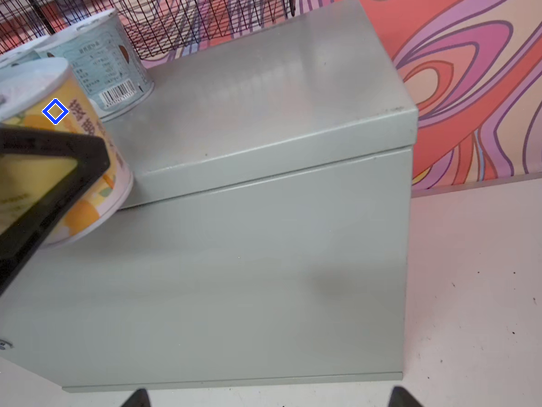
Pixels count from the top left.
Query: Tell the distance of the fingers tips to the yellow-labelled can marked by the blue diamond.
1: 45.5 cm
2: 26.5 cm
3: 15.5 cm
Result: 3
